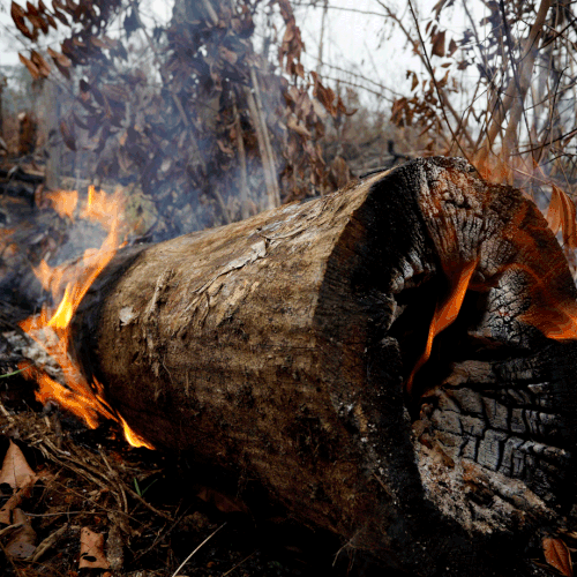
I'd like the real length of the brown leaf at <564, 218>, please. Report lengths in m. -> ~0.091 m.
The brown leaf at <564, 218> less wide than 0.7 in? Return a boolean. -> False
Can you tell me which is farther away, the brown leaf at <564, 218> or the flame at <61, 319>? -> The flame.
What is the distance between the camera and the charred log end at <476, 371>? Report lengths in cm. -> ~62.7 cm.
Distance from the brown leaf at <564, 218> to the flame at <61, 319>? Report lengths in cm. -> ~83.6 cm.
